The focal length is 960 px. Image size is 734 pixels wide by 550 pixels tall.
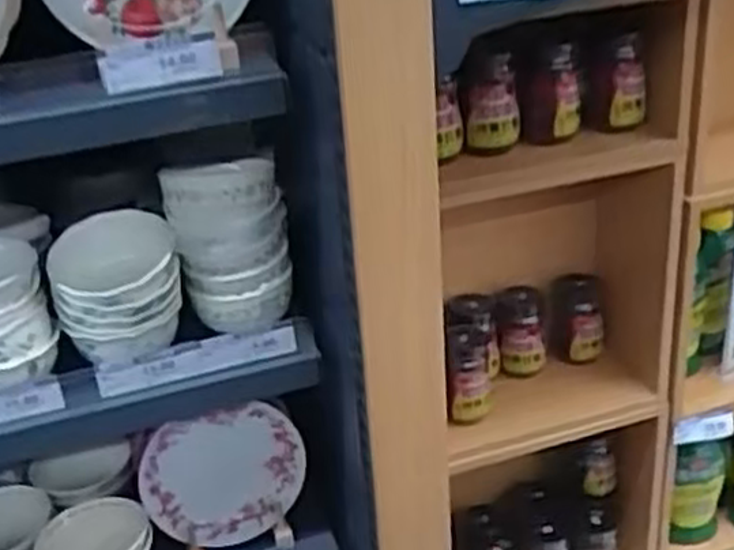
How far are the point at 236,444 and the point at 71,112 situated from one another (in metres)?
0.518

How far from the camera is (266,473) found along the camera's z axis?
1242 mm

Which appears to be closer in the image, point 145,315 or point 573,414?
point 145,315

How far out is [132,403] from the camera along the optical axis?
1016 mm

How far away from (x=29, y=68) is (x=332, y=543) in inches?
26.10

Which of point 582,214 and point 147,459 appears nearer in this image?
point 147,459

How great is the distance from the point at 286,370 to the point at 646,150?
0.535 m

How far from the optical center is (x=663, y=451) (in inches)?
56.70

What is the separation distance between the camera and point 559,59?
3.813ft

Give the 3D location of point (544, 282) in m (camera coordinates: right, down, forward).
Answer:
(0.269, 0.011, 1.463)

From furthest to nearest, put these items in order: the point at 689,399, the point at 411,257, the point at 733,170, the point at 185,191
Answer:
1. the point at 689,399
2. the point at 733,170
3. the point at 411,257
4. the point at 185,191

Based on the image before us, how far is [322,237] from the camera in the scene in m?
1.237

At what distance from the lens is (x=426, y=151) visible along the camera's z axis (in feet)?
2.954

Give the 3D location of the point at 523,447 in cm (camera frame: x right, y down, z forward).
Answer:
(21.8, 24.0, 133.5)

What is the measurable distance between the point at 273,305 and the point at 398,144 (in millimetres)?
263

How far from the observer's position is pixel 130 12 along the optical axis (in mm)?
921

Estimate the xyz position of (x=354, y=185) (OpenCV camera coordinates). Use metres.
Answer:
(-0.013, -0.096, 1.040)

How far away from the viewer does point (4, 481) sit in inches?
48.83

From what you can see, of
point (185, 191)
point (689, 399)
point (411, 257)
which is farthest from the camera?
point (689, 399)

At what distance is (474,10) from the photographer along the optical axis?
0.905 metres

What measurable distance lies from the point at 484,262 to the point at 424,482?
0.340 meters

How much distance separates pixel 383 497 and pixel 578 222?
48.4cm

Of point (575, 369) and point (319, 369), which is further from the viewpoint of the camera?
point (575, 369)
